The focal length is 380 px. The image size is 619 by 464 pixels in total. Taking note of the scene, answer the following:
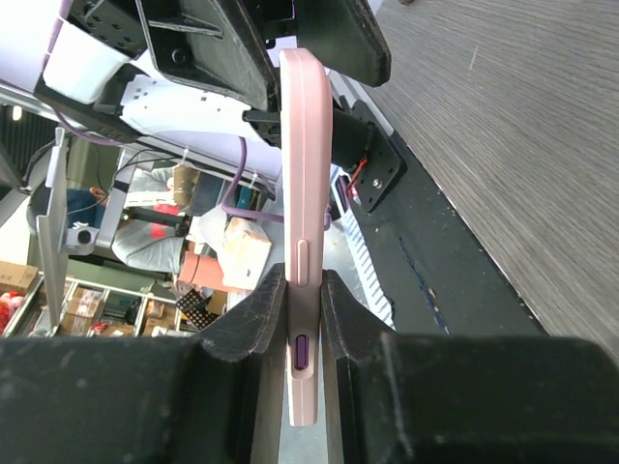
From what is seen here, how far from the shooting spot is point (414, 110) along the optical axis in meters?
0.406

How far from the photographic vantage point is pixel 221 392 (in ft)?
0.161

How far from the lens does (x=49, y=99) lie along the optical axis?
43.3 centimetres

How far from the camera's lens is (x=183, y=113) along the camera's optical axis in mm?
446

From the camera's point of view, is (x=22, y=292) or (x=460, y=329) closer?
(x=460, y=329)

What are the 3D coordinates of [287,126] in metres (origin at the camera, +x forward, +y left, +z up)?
(0.097, 0.006, 0.027)

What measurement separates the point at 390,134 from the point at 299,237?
0.360m

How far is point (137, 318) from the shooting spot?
3540 millimetres

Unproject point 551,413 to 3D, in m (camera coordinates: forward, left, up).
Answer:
(0.029, -0.019, -0.014)

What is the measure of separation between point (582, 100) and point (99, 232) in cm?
76.7

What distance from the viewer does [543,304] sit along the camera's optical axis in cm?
21.7

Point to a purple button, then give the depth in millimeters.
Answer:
(300,352), 128 millimeters

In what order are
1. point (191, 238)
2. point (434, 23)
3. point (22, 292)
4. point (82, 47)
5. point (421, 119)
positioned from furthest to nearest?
point (22, 292) → point (191, 238) → point (434, 23) → point (421, 119) → point (82, 47)

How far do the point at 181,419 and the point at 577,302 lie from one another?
0.744ft

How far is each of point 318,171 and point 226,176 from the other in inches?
28.09

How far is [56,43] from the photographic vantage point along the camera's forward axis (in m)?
0.355

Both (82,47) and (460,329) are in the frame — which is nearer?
(460,329)

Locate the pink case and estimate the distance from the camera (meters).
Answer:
[306, 174], 0.102 meters

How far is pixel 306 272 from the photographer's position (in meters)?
0.116
